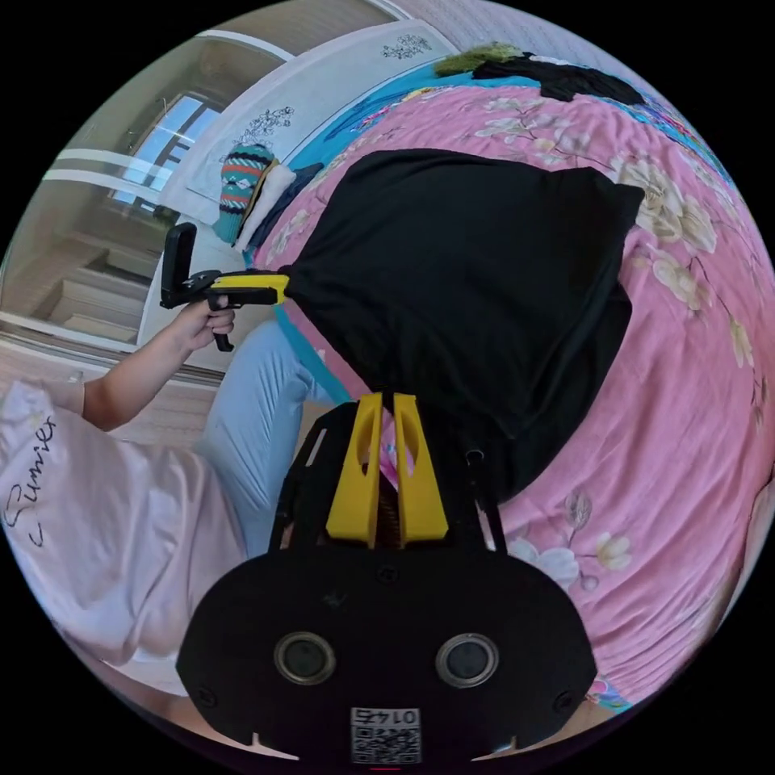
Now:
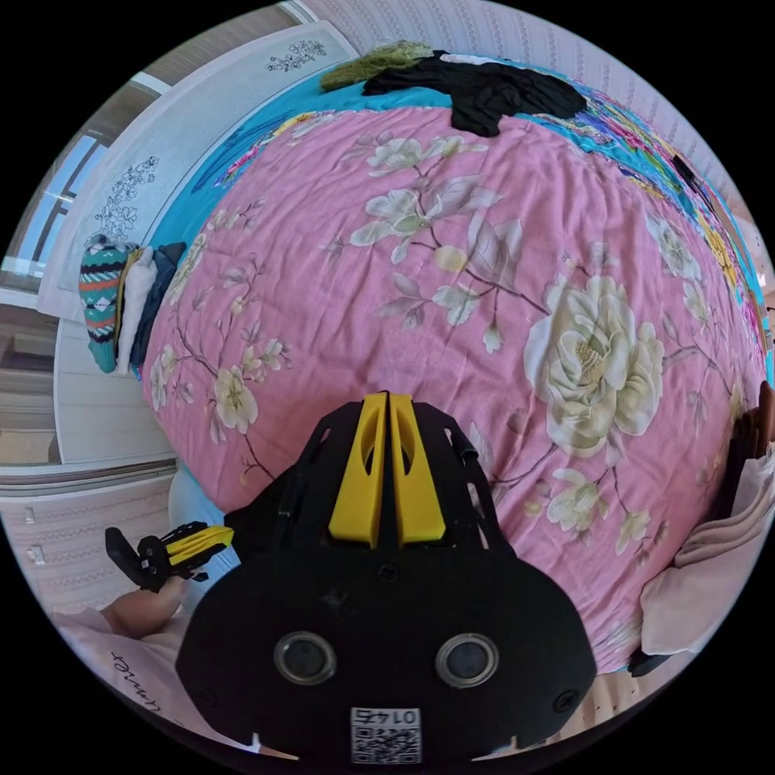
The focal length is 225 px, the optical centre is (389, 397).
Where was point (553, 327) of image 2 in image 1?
[617, 176]
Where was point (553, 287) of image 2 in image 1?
[613, 160]
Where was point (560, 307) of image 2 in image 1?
[620, 169]
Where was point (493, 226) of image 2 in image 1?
[569, 133]
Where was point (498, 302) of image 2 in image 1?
[576, 160]
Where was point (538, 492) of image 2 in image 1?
[637, 252]
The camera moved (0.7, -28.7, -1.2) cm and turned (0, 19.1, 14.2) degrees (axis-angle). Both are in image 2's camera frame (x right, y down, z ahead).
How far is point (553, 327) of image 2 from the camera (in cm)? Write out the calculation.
In image 1: (617, 176)
Lens distortion: too large to triangulate
Depth ≈ 19.4 cm
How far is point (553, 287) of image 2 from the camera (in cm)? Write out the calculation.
In image 1: (613, 160)
Lens distortion: too large to triangulate
Depth ≈ 19.0 cm
